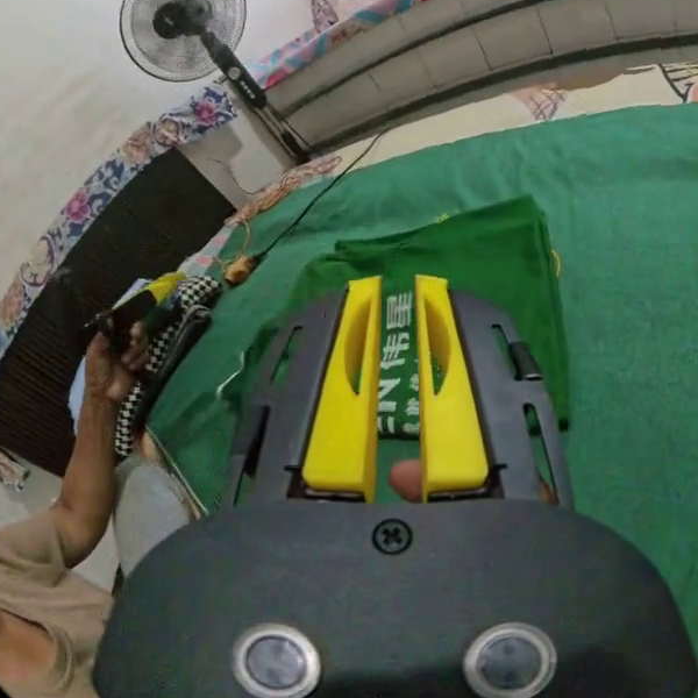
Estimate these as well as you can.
### Tell me the distance from the camera to the surface at [415, 28]. (in cm) Roughly is fine. Digits only.
92

### For the log: distance between the surface at [148, 122] and the surface at [377, 31] (cm)? Roughly is fine. Digits only.
120

### How far does the surface at [334, 97] lie from the point of view of this shot (cm)? Roughly is fine. Digits only.
138

### Given the surface at [360, 70] and the surface at [377, 31], return the one farther from the camera.
surface at [360, 70]

